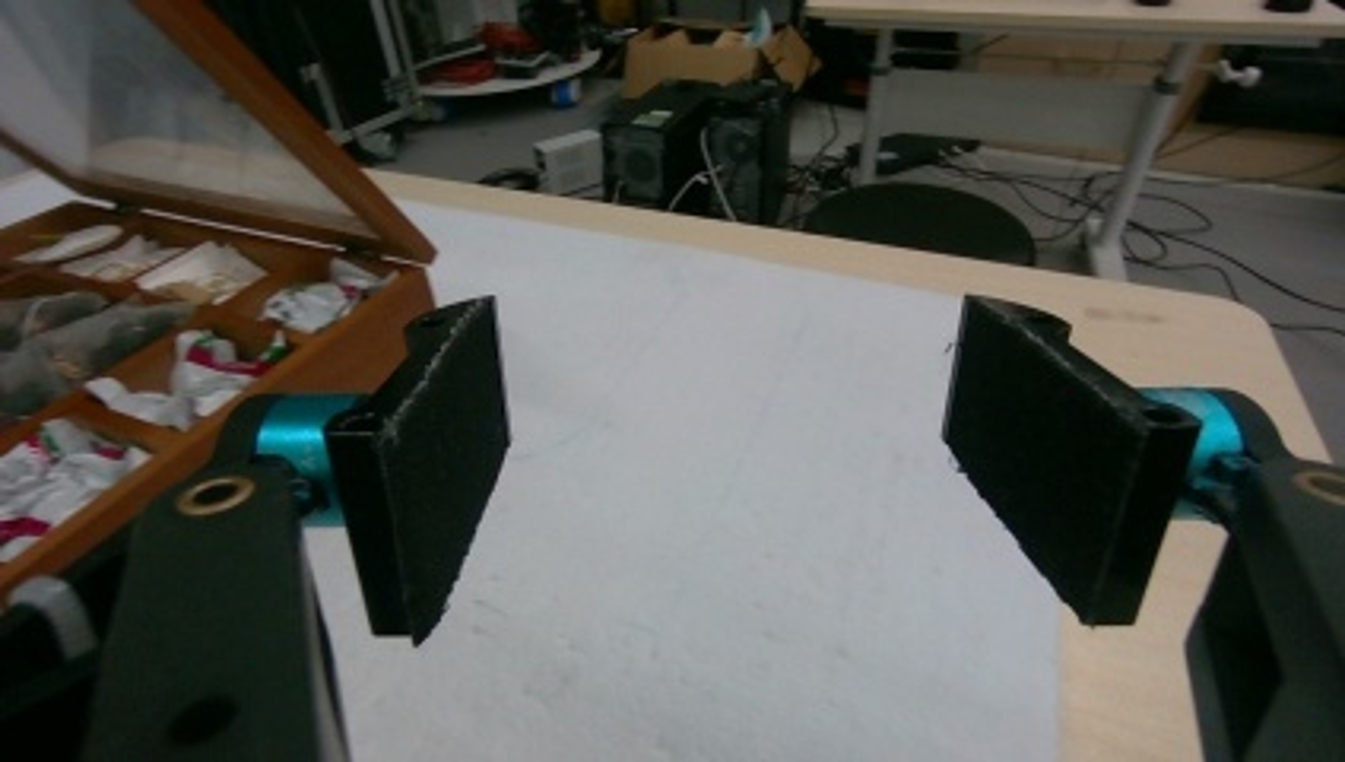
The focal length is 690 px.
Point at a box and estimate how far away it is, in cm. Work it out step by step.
Location: (680, 49)
Endpoints: (625, 59), (808, 52)
Size in the image = sqrt((808 - 625)^2 + (59 - 52)^2) = 183 px
Actual size: about 70.3 cm
Depth = focal length * actual size / size in the image = 690 * 70.3 / 183 = 265.1 cm
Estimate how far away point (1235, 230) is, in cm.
188.3
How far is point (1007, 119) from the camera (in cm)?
161.2
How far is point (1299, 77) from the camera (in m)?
1.928
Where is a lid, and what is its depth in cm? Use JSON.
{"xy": [150, 115], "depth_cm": 27.9}
